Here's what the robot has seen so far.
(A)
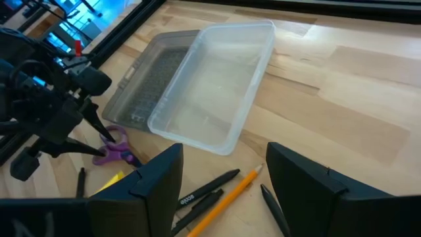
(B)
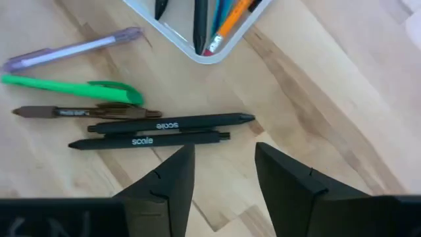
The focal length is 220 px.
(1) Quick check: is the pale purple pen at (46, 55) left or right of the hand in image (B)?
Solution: left
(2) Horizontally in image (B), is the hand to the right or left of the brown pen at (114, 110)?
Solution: right
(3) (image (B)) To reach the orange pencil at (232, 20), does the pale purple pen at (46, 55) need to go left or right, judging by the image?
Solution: right
